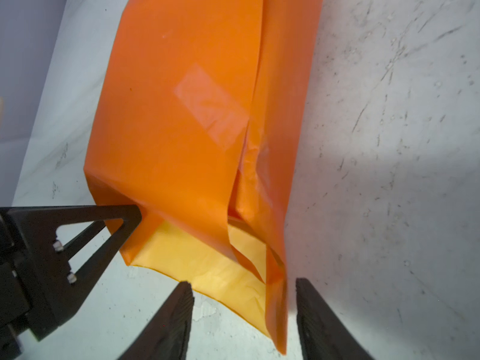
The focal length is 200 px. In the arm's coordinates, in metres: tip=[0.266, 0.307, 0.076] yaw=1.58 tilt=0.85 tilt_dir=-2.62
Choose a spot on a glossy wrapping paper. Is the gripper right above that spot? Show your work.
Glossy wrapping paper: at (191, 151)
Spot straight below the gripper: (283, 270)
Gap right in the image ≈ -0.023 m
Gap up in the image ≈ 0.063 m
Image right, in the arm's axes = (cos(yaw), sin(yaw)) = (cos(1.58), sin(1.58)) = (-0.009, 1.000)
Image up, in the arm's axes = (-sin(yaw), cos(yaw)) = (-1.000, -0.009)
Move = gap right × image right + gap up × image up = -0.023 × (-0.009, 1.000) + 0.063 × (-1.000, -0.009) = (-0.063, -0.024) m
Goal = tip + move = (0.266, 0.307) + (-0.063, -0.024) = (0.203, 0.283) m
Length of the move = √((-0.063)² + (-0.024)²) = 0.067 m
Lined up (within 0.02 m)? 0.067 ≥ 0.02, so no
